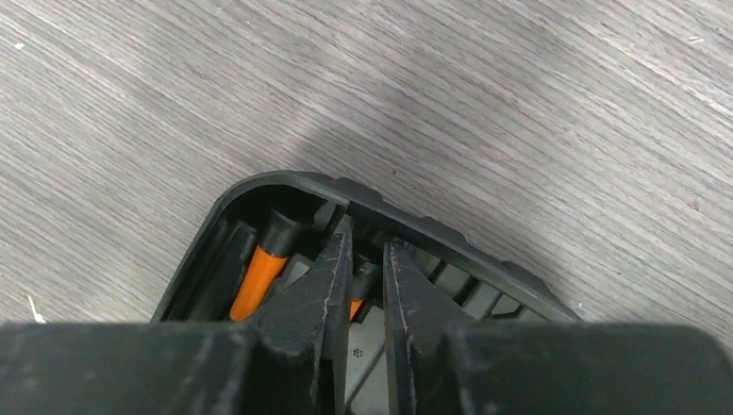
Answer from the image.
Please report the distance between the lens and the spot at column 14, row 134.
About 196 millimeters
Check whether the distance from the camera to the spot at column 135, row 213 exceeds 400 millimeters.
No
How far is the spot at column 399, row 97 to the spot at column 135, row 213?
About 121 millimeters
